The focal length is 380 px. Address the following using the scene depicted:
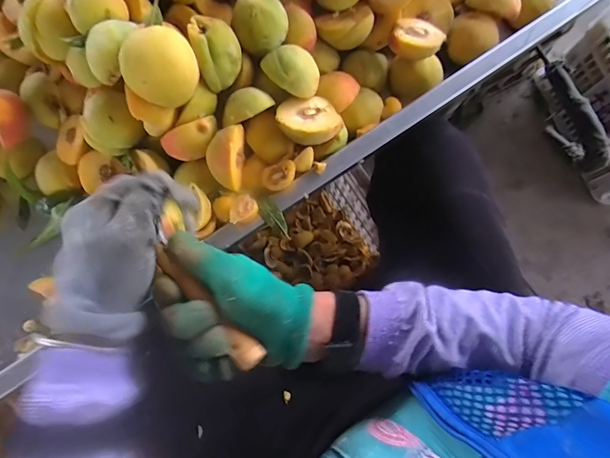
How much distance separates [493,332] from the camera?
293 millimetres

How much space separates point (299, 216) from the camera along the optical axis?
2.652 feet

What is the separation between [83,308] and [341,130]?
11.41 inches

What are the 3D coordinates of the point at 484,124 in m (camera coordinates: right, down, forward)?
(0.448, -0.260, 0.957)

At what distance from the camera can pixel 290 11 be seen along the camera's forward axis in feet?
1.318

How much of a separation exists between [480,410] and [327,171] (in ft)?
0.833

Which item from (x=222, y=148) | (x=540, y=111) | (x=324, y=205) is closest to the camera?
(x=222, y=148)

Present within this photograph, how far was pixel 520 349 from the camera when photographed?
29.3 centimetres

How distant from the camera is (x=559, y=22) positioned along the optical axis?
41.6cm

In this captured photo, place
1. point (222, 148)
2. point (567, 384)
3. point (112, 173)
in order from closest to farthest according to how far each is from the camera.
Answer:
point (567, 384), point (222, 148), point (112, 173)

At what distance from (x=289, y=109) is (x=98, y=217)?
215mm

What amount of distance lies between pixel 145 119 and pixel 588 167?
705 mm

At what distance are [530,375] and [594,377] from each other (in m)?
0.045

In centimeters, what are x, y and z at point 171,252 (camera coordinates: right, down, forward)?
(-9.9, 1.7, 28.3)

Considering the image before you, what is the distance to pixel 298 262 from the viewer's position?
0.736m

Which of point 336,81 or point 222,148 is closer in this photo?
point 222,148

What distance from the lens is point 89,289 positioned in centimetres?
25.5

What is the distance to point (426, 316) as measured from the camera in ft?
0.948

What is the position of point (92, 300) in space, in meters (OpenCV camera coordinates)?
(-0.142, 0.048, 0.256)

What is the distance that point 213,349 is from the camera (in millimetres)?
265

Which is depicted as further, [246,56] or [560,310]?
[246,56]

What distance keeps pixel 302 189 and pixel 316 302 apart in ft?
0.476

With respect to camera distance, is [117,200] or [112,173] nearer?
[117,200]
